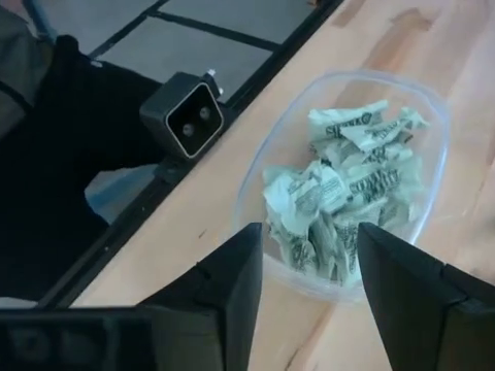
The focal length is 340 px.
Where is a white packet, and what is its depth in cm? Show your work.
Position in the image: (327, 120)
Endpoints: (309, 126), (381, 116)
Apparent size = sqrt((381 - 309)**2 + (126 - 116)**2) = 73 px
Physical size ~ 4.5 cm
Distance = focal length * physical size / apparent size = 340 * 4.5 / 73 = 21.0 cm
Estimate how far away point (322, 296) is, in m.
0.19
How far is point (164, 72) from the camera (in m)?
1.62
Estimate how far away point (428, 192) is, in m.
0.22
